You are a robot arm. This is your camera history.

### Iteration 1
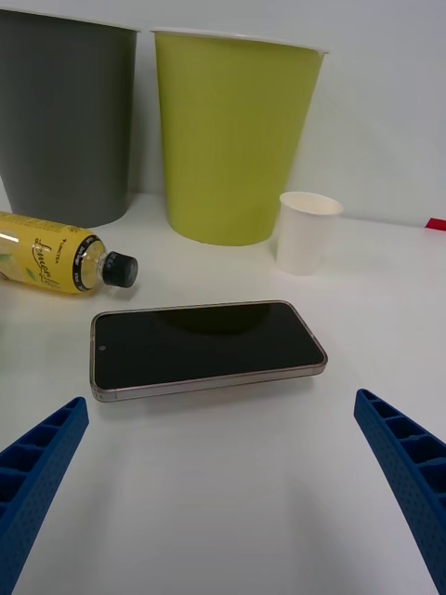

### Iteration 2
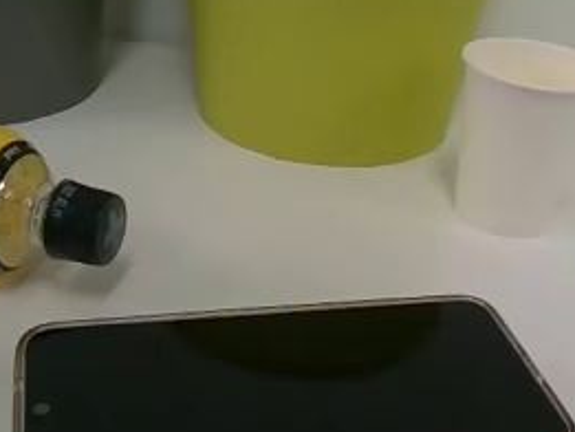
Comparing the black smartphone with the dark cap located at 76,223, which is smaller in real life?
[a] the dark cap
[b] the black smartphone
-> a
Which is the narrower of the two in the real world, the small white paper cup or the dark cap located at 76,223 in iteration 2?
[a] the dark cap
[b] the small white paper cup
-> a
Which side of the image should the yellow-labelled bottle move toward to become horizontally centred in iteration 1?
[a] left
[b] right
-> b
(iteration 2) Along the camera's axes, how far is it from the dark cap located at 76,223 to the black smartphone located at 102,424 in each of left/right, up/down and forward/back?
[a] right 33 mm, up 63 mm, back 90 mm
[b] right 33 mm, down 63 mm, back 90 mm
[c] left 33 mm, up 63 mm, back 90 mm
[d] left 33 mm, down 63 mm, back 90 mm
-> b
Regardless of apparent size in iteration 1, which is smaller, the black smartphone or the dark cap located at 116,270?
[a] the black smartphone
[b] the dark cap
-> b
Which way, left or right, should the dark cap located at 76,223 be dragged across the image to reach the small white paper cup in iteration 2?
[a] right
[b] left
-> a
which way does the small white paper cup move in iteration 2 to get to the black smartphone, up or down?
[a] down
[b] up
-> a
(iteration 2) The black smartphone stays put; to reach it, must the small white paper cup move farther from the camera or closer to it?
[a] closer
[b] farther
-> a
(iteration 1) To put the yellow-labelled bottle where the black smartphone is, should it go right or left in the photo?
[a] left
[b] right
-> b
